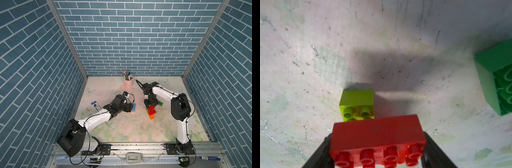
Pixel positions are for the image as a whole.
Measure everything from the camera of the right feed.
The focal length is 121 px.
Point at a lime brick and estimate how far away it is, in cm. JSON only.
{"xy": [356, 101], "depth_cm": 11.4}
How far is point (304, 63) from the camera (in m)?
0.109
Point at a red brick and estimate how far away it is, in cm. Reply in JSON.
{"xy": [377, 136], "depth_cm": 7.8}
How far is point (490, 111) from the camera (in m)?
0.149
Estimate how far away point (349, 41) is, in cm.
9.8
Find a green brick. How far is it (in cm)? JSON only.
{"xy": [507, 72], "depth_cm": 9.0}
